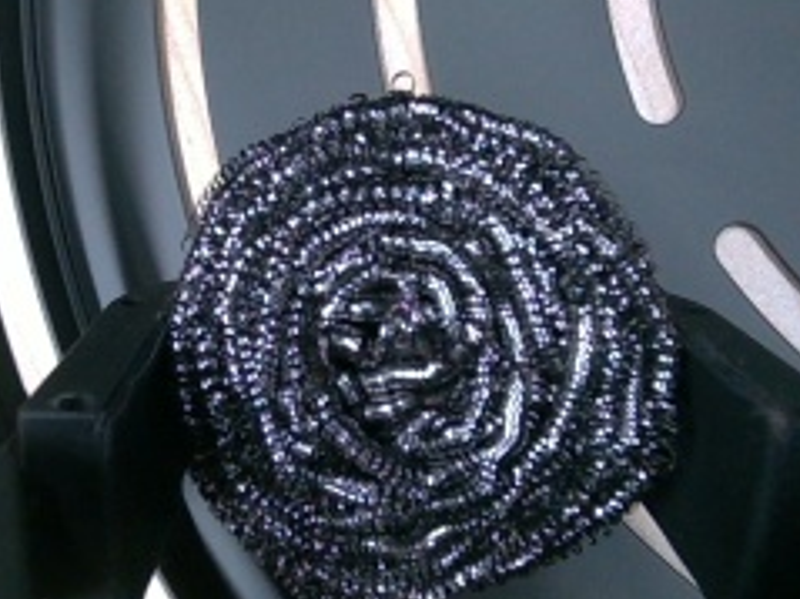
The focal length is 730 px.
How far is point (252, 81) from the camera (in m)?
0.135
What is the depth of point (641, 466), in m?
0.065
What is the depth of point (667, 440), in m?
0.067
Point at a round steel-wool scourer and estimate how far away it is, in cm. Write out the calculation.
Position in the image: (423, 336)
Edges: (326, 112), (501, 578)
Size in pixels = √((501 − 326)² + (578 − 112)²) = 498 px
Actual size ≈ 4.6 cm
Depth = focal length × actual size ÷ size in pixels = 730 × 4.6 ÷ 498 = 6.7 cm
